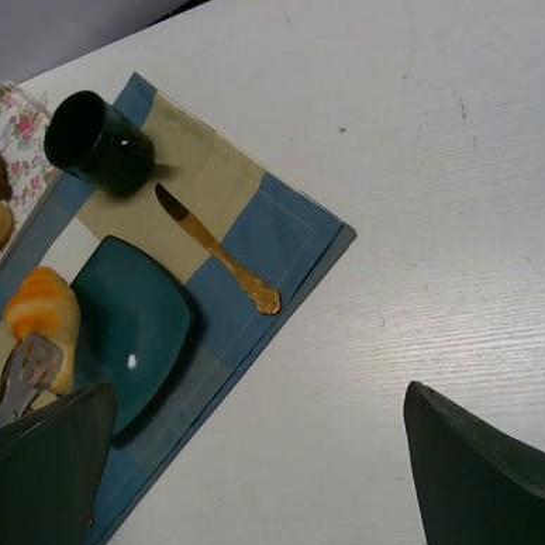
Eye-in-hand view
The dark cup never gets reached by a sideways scan starting at the image centre if the scan goes which way, left or right? Format: JSON
Answer:
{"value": "right"}
If you kept only the pixel columns with index above width / 2, would the dark cup still be visible? Format: JSON
Answer:
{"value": "no"}
